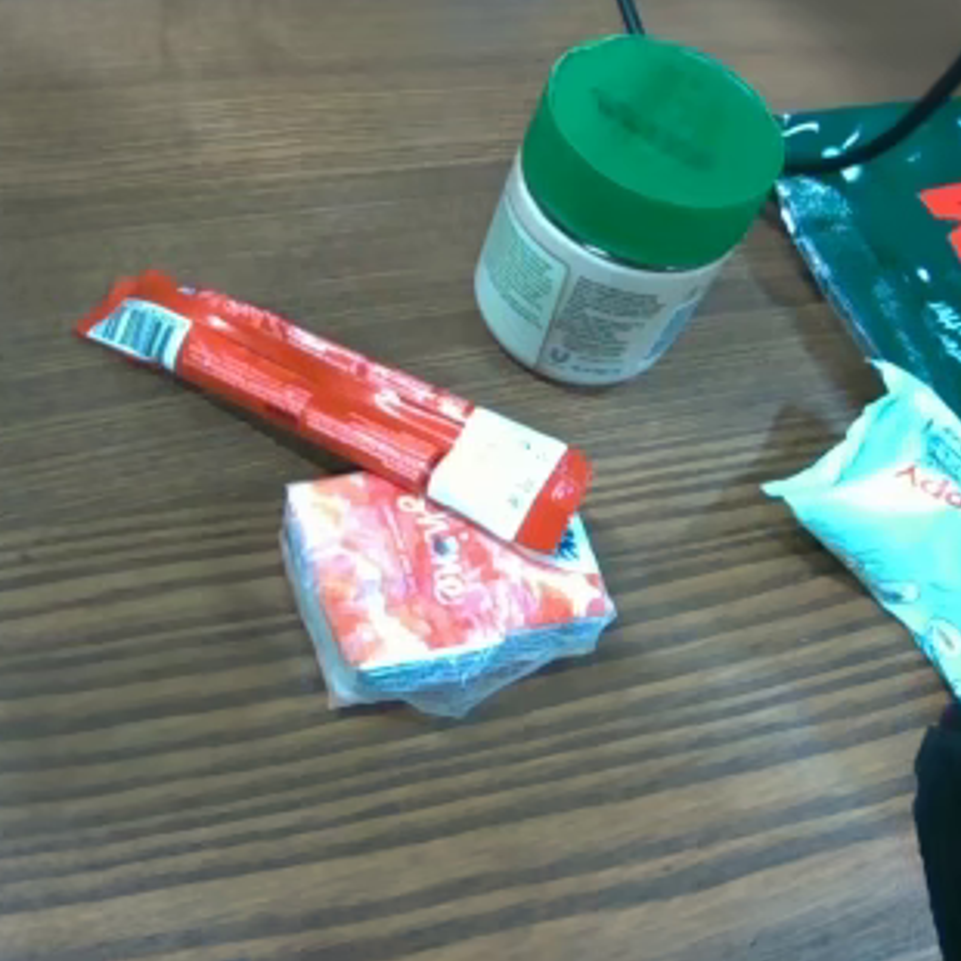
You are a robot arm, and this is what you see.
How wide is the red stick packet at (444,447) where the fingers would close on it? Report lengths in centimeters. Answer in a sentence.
To fit around the red stick packet at (444,447), the fingers should spread 2.5 cm.
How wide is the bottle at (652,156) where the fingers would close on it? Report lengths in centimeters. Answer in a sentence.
To fit around the bottle at (652,156), the fingers should spread 6.1 cm.
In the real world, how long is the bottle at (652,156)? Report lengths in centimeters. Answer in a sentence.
The longest visible dimension of the bottle at (652,156) is 10.1 cm.
